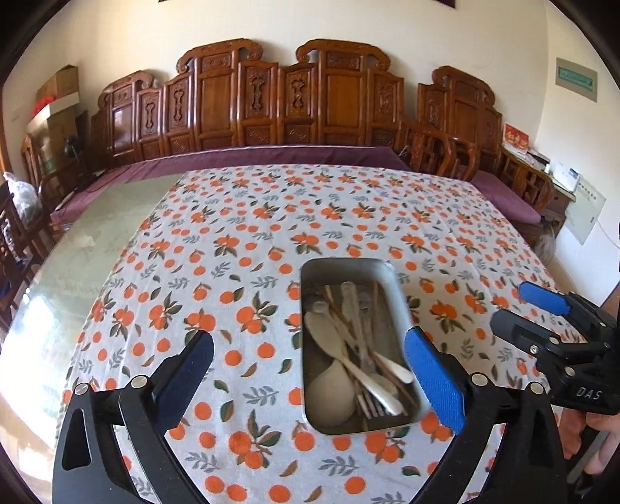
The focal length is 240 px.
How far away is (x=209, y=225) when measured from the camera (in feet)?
1.44

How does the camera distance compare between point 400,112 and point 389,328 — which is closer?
point 389,328

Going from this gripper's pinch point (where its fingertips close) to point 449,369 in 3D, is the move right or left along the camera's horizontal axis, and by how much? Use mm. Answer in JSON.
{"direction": "right", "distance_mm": 54}

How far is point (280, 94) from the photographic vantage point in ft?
3.39

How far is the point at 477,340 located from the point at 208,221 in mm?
521

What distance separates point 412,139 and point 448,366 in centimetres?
123.8

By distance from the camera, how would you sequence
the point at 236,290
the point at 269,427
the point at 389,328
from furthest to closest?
1. the point at 236,290
2. the point at 389,328
3. the point at 269,427

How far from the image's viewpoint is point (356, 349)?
0.25m

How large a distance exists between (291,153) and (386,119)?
1.937ft

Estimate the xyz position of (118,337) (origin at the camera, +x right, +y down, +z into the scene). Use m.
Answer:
(-0.277, 0.107, 0.250)

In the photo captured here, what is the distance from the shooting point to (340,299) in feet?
0.98

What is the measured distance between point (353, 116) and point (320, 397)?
131.7 cm

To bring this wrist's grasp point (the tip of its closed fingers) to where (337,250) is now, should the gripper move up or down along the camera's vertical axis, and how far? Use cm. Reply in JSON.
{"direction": "up", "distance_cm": 5.7}

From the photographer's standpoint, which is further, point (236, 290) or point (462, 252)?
point (462, 252)

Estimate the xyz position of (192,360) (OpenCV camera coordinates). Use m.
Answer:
(-0.050, 0.041, 0.087)

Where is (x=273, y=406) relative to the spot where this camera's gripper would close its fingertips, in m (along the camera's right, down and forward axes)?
(-0.038, 0.116, 0.087)

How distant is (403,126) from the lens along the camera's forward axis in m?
1.07

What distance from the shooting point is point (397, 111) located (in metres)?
1.08

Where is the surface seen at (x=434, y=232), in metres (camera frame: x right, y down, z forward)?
(0.263, -0.066, 0.450)

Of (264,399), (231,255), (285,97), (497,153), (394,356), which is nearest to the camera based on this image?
(264,399)

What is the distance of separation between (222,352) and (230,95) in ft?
4.33

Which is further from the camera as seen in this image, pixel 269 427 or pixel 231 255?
pixel 231 255

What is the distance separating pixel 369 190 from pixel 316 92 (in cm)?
88.3

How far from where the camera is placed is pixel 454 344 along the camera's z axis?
27.0 centimetres

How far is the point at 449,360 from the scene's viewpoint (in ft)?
0.26

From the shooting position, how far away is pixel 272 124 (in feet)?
3.67

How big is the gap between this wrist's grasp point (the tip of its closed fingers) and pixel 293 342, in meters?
0.16
